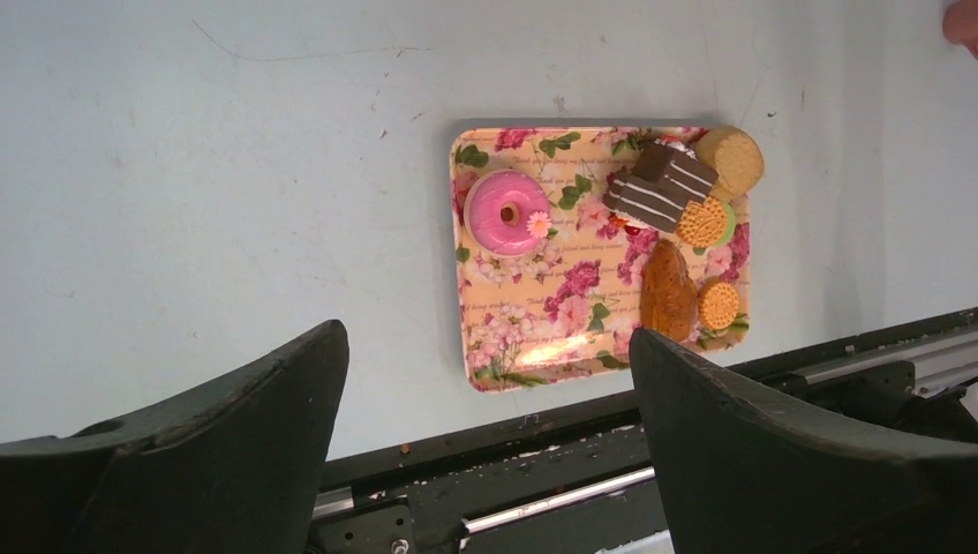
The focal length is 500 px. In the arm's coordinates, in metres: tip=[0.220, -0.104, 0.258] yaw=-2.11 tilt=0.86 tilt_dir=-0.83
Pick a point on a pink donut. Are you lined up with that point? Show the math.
Pink donut: at (508, 196)
Where the gripper would land if it went straight down: (386, 279)
Error right in the picture: about 0.088 m
Error up in the picture: about 0.063 m
Picture right, in the arm's axes = (cos(yaw), sin(yaw)) = (cos(-2.11), sin(-2.11)) = (-0.513, -0.858)
Picture up, in the arm's axes = (-sin(yaw), cos(yaw)) = (0.858, -0.513)
Move = error right * picture right + error up * picture up = 0.088 * (-0.513, -0.858) + 0.063 * (0.858, -0.513) = (0.009, -0.108) m
New position = tip + move = (0.220, -0.104) + (0.009, -0.108) = (0.229, -0.212) m
Length of the move = sqrt(0.009^2 + (-0.108)^2) = 0.108 m
Lined up (within 0.02 m)? 0.108 >= 0.02, so no
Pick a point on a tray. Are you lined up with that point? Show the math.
Tray: at (548, 329)
Where the gripper would land if it went straight down: (386, 279)
Error right in the picture: about 0.137 m
Error up in the picture: about -0.047 m
Picture right, in the arm's axes = (cos(yaw), sin(yaw)) = (cos(-2.11), sin(-2.11)) = (-0.513, -0.858)
Picture up, in the arm's axes = (-sin(yaw), cos(yaw)) = (0.858, -0.513)
Move = error right * picture right + error up * picture up = 0.137 * (-0.513, -0.858) + (-0.047) * (0.858, -0.513) = (-0.111, -0.093) m
New position = tip + move = (0.220, -0.104) + (-0.111, -0.093) = (0.109, -0.197) m
Length of the move = sqrt((-0.111)^2 + (-0.093)^2) = 0.145 m
Lined up (within 0.02 m)? 0.145 >= 0.02, so no
